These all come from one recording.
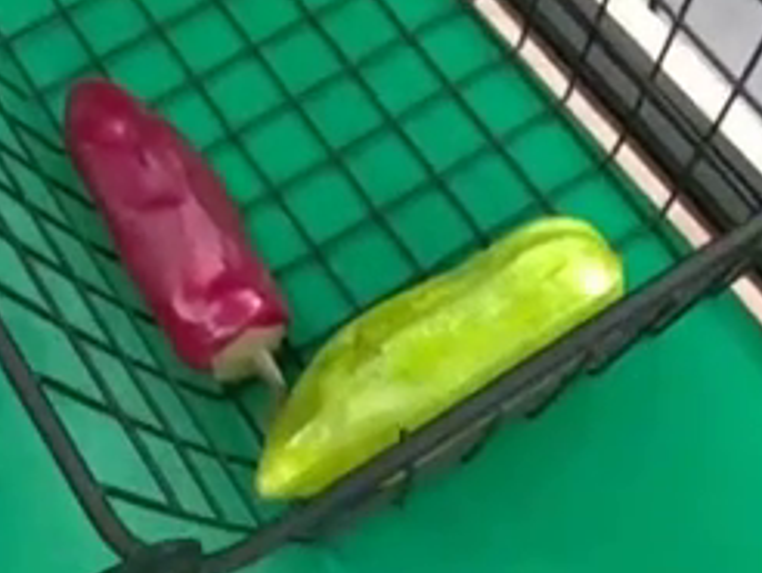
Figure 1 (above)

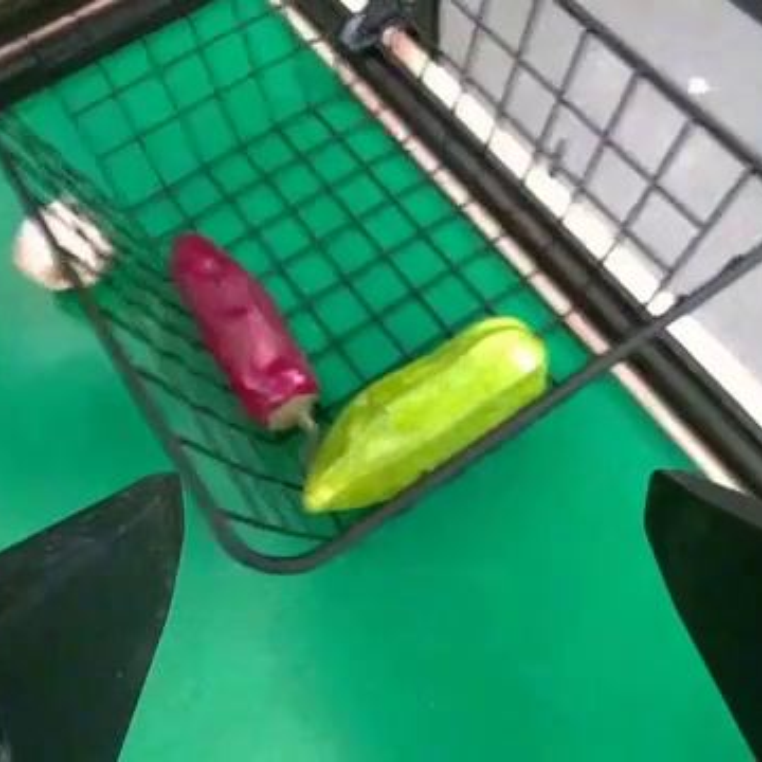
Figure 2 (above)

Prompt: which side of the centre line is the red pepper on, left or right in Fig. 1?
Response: Left.

